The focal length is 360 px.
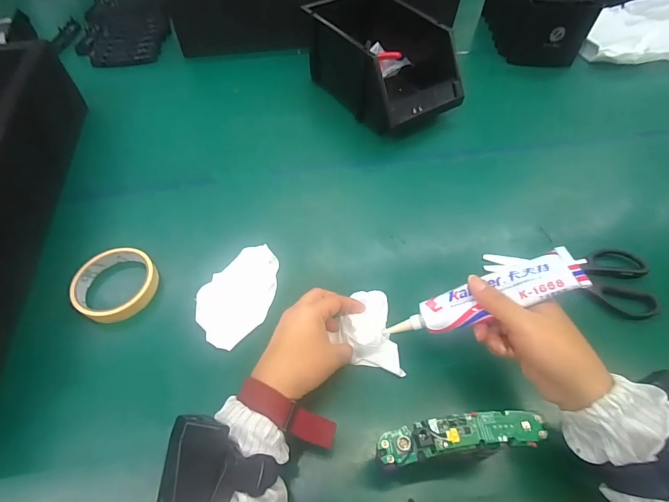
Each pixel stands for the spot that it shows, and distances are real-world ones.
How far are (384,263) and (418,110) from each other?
254 millimetres

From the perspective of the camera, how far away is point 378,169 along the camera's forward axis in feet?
1.830

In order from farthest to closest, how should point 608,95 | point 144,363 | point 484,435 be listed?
point 608,95
point 144,363
point 484,435

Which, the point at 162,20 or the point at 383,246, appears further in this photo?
the point at 162,20

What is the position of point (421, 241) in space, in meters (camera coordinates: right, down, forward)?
(0.112, -0.012, 0.470)

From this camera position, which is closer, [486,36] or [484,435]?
[484,435]

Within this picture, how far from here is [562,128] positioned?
0.585m

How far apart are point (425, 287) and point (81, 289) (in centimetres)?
40.0

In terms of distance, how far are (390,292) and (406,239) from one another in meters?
0.078

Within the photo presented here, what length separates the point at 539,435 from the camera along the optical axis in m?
0.256

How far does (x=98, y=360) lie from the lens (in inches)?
15.43

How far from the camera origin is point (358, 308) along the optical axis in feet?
1.260

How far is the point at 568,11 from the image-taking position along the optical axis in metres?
0.641

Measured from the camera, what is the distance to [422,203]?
19.91 inches

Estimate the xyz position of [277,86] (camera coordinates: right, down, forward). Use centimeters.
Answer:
(-10.4, -30.1, 66.8)

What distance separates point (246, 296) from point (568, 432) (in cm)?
32.5

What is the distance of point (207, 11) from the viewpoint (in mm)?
653

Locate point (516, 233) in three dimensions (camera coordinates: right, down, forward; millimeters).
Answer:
(238, -23, 478)

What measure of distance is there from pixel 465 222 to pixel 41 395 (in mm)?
519

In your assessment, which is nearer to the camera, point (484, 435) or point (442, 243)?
point (484, 435)

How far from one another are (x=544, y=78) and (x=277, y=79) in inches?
19.75

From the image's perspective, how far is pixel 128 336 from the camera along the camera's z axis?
1.342 feet

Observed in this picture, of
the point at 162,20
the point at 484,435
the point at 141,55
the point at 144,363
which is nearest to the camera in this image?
the point at 484,435
